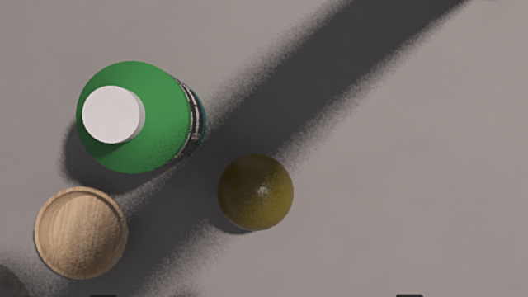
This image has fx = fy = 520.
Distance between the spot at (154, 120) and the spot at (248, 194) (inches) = 3.7
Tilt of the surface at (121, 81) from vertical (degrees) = 37
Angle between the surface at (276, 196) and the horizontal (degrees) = 33
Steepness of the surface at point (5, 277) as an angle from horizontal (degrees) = 90
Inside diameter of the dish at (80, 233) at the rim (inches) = 2.5
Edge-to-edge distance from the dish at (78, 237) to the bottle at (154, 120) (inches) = 1.3
